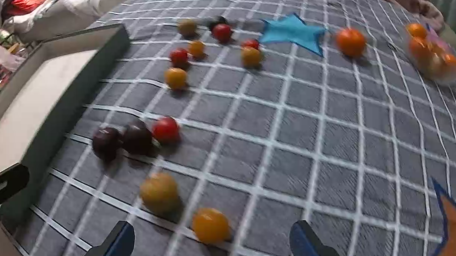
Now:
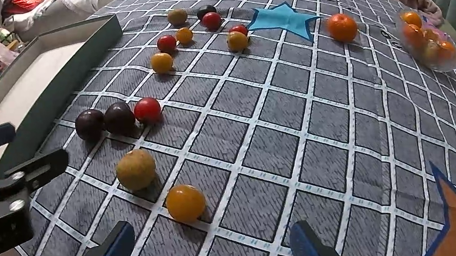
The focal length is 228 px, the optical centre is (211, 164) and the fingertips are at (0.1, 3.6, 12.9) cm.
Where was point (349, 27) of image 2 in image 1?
[358, 42]
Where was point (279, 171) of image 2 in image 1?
[295, 192]
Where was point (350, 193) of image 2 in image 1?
[359, 212]
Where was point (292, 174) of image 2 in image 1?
[307, 194]
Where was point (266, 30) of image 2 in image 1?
[277, 43]
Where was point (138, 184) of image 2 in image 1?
[163, 207]
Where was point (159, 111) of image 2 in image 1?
[177, 131]
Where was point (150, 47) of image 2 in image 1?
[162, 59]
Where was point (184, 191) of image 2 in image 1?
[209, 214]
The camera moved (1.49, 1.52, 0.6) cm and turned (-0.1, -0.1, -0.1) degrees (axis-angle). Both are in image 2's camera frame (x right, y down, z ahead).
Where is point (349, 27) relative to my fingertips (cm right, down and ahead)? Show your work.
Same point in image 1: (358, 42)
Lens distortion: too large to triangulate
Estimated depth ≈ 19.5 cm
Right of the camera ≈ 16.2 cm
Down from the camera ≈ -16.0 cm
Offset = (right, down, depth) − fingertips = (16.2, -16.0, 19.5) − (0.1, 3.6, 12.9) = (16.1, -19.6, 6.6) cm
Between the fingers? no
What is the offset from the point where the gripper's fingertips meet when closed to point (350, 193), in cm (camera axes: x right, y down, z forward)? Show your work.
Same point in image 1: (359, 212)
Lens distortion: too large to triangulate
Estimated depth ≈ 13.1 cm
Right of the camera ≈ 9.3 cm
Down from the camera ≈ 1.9 cm
Offset = (right, down, depth) − fingertips = (9.3, 1.9, 13.1) − (0.1, 3.6, 12.9) = (9.2, -1.7, 0.2) cm
Between the fingers? no
